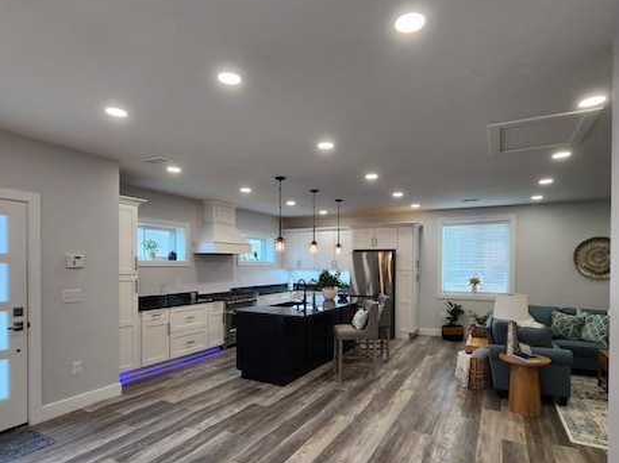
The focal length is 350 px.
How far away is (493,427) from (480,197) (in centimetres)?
382

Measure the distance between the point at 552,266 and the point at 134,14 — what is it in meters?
7.16

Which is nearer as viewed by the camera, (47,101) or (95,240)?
(47,101)

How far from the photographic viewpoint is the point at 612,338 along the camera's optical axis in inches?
67.9

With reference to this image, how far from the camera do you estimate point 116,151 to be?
372 centimetres

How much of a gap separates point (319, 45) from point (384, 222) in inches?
234

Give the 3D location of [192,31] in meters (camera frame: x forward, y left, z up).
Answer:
(1.83, 0.57, 0.97)

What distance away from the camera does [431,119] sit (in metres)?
2.82

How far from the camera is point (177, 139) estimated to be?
3.35m

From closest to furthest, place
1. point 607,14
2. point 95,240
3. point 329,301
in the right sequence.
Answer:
point 607,14 → point 95,240 → point 329,301

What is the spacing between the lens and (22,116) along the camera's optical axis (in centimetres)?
288

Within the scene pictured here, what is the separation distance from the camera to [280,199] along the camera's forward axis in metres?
6.24

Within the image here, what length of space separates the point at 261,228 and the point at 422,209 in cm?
354

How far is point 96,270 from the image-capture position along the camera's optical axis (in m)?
3.82

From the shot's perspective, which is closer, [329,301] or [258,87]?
[258,87]

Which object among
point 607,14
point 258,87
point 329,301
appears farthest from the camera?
point 329,301

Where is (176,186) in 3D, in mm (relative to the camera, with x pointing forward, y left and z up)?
(5340, 1964, 632)

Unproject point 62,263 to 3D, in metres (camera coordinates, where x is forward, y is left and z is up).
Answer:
(3.54, 2.45, -0.34)

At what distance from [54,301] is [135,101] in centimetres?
222

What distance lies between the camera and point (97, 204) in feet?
12.7

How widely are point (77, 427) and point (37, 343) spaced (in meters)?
0.87

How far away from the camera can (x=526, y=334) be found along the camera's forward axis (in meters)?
4.10
